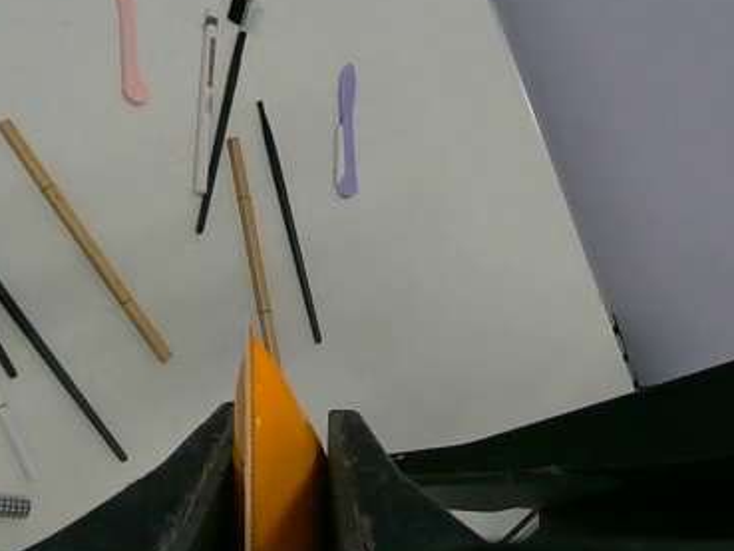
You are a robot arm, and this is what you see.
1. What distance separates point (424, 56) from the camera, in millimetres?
Approx. 639 millimetres.
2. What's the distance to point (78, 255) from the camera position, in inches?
Approx. 16.1 inches.
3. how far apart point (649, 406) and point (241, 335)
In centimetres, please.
Approx. 32.7 centimetres.
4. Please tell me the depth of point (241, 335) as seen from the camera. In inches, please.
Approx. 18.4 inches.
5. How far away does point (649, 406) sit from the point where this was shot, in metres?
Approx. 0.170 metres.
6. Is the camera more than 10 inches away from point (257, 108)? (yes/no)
Yes.
